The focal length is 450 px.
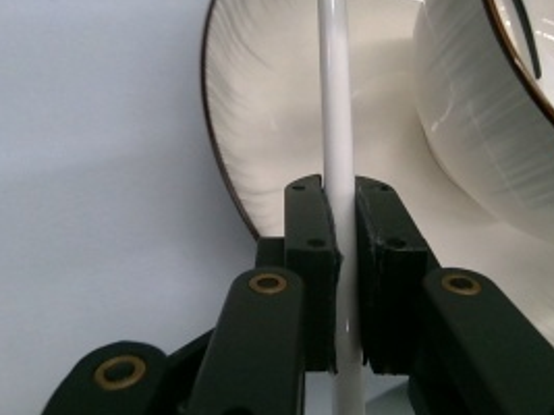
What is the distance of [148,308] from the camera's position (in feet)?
0.43

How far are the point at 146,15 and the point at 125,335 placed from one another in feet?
0.36

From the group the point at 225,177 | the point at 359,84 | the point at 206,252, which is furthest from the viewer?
the point at 359,84

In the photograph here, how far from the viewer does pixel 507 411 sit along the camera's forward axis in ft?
0.16

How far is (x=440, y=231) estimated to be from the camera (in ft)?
0.52

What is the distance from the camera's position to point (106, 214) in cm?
13.7

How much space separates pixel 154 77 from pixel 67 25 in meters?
0.03

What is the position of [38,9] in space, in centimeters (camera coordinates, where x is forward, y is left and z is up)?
(15.3, 8.0, 6.7)

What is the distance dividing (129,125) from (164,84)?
20 millimetres

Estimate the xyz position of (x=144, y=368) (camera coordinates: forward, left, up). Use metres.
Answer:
(0.061, 0.018, -0.021)

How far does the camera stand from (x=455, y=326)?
0.206 ft

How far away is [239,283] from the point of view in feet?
0.24

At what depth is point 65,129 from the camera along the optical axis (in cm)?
14.2

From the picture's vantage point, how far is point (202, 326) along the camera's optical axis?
5.26 inches

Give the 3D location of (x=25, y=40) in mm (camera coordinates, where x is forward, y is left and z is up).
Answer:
(148, 82, 54)

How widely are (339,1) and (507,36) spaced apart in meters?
0.04

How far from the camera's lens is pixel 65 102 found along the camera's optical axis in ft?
0.48

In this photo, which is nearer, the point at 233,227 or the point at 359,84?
the point at 233,227

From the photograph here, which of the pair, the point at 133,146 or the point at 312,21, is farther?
the point at 312,21

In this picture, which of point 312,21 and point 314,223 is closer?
point 314,223

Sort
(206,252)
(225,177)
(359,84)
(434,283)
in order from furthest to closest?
(359,84)
(206,252)
(225,177)
(434,283)

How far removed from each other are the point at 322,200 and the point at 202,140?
0.07m
